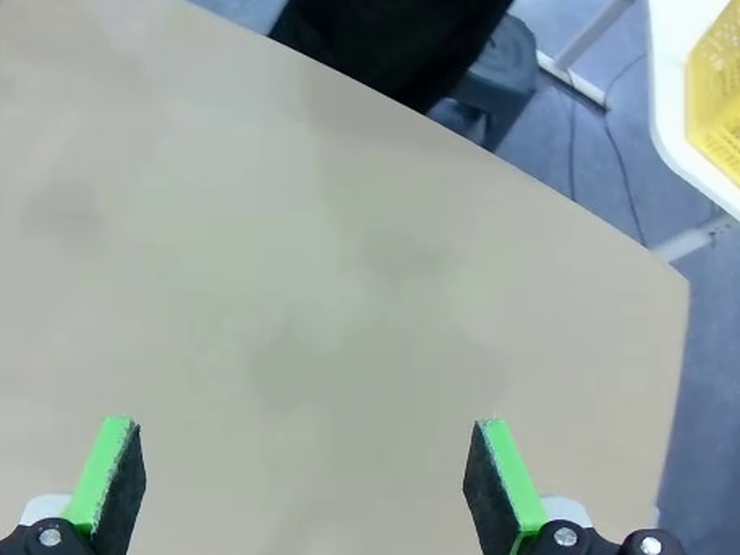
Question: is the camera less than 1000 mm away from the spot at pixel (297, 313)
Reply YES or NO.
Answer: YES

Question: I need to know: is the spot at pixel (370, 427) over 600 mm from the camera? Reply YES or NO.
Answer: NO

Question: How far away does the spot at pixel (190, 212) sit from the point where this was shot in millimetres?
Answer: 436

